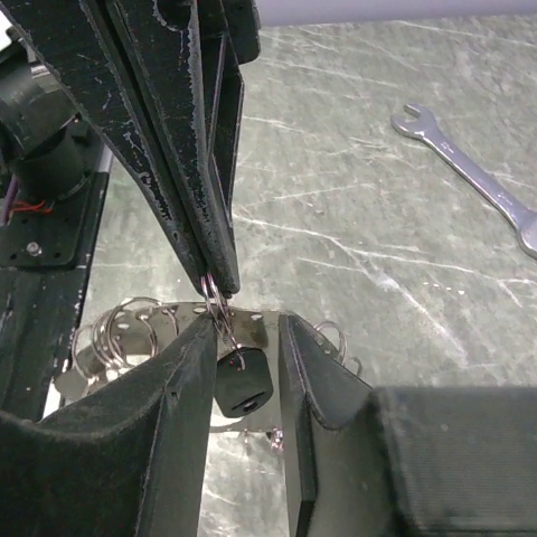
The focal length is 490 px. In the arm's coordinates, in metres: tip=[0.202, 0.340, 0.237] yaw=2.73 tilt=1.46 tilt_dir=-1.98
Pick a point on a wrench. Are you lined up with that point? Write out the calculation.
Wrench: at (417, 128)
Going straight down, the gripper lands at: (249, 336)
Gap right in the picture ≈ 0.156 m
Gap up in the picture ≈ 0.338 m
Picture right, in the arm's axes = (cos(yaw), sin(yaw)) = (cos(2.73), sin(2.73)) = (-0.916, 0.400)
Picture up, in the arm's axes = (-sin(yaw), cos(yaw)) = (-0.400, -0.916)
Move = gap right * picture right + gap up * picture up = 0.156 * (-0.916, 0.400) + 0.338 * (-0.400, -0.916) = (-0.278, -0.247) m
Goal = tip + move = (0.202, 0.340) + (-0.278, -0.247) = (-0.076, 0.093) m
Distance to move = sqrt((-0.278)^2 + (-0.247)^2) = 0.372 m
Lined up (within 0.02 m)? 0.372 >= 0.02, so no
